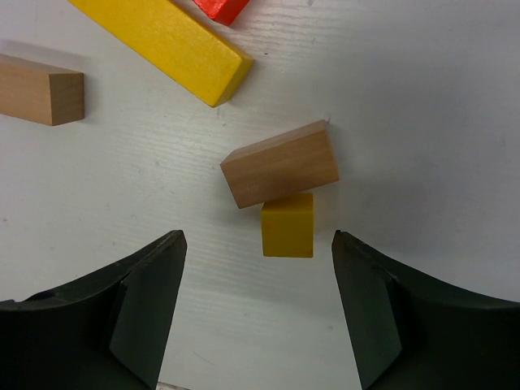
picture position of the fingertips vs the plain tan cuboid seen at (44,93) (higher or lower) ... lower
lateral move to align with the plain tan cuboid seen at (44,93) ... 10.0 centimeters left
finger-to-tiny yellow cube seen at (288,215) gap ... 1.8 centimeters
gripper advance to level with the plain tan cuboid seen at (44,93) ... 5.0 centimeters
